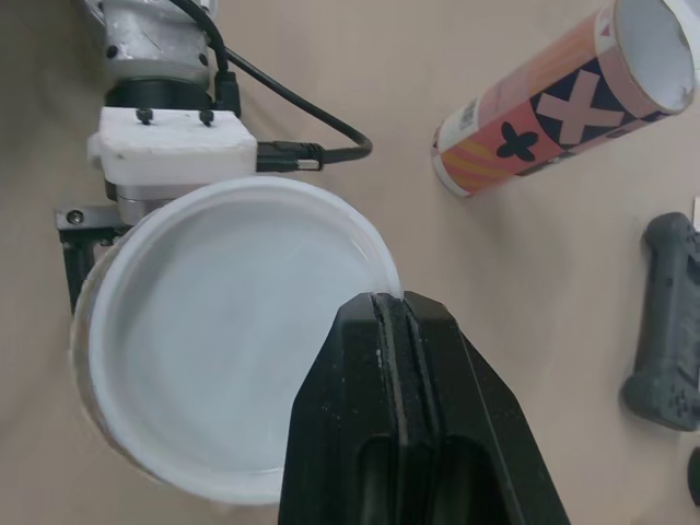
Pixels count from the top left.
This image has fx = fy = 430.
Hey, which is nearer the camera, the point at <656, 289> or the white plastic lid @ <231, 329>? I'd say the white plastic lid @ <231, 329>.
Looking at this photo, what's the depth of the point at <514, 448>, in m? Estimated at 0.057 m.
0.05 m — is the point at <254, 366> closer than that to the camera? No.
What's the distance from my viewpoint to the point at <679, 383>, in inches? It's 15.7 in away.
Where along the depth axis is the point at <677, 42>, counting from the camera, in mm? Close to 228 mm.
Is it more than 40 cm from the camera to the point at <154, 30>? No.
